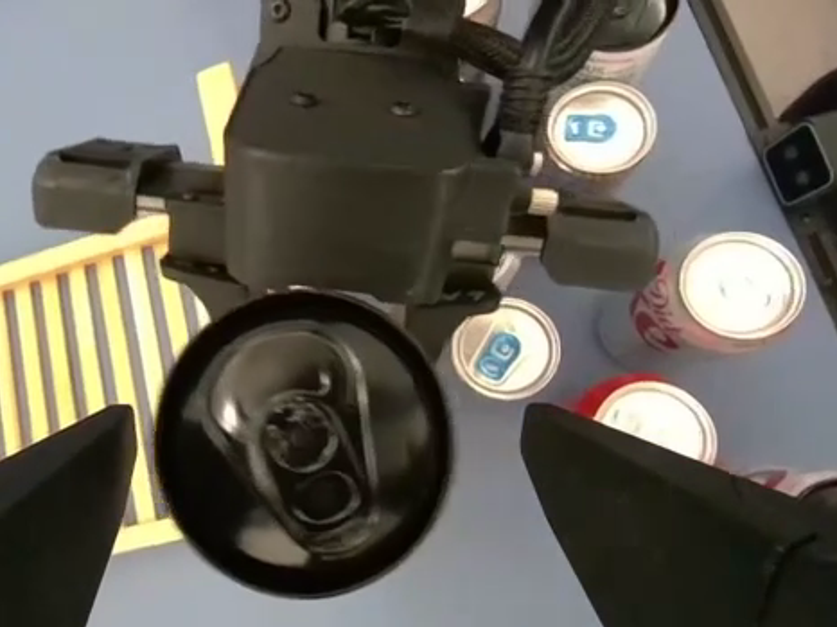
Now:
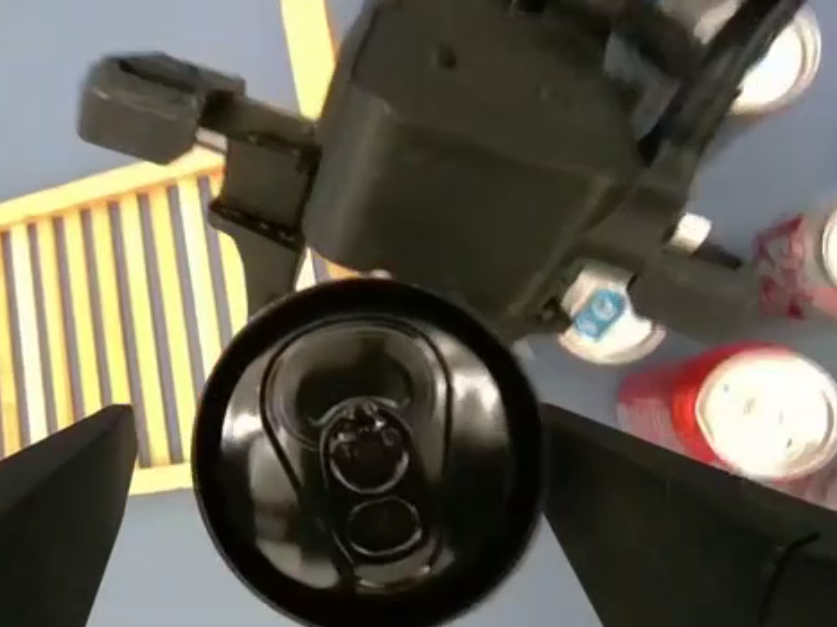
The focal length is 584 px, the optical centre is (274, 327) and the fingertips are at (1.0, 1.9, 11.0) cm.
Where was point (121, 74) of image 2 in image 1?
[62, 164]
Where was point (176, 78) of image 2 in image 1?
[111, 158]
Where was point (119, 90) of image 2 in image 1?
[63, 178]
